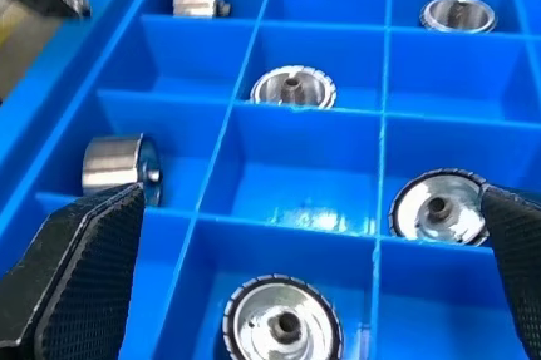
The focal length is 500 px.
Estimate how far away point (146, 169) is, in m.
0.182
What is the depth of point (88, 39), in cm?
19.0
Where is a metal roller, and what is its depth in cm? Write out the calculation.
Location: (117, 159)
Edges: (83, 169), (160, 169)
Size in pixels = 160 − 83 = 77 px
Actual size ≈ 2.9 cm
Distance = focal length × actual size / size in pixels = 500 × 2.9 / 77 = 18.8 cm
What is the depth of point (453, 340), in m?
0.146
